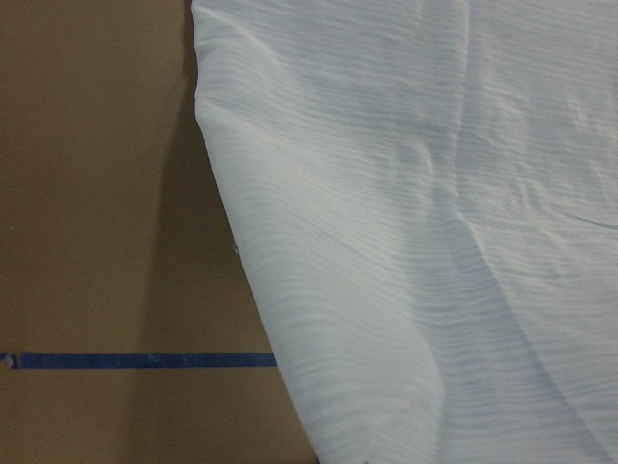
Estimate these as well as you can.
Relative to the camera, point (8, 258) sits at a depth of 259 millimetres.
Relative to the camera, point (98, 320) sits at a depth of 273 millimetres.
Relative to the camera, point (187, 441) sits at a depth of 280 millimetres.
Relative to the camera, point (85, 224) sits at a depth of 266 millimetres.
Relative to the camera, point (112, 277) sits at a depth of 272 millimetres.
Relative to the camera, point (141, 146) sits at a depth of 269 millimetres.
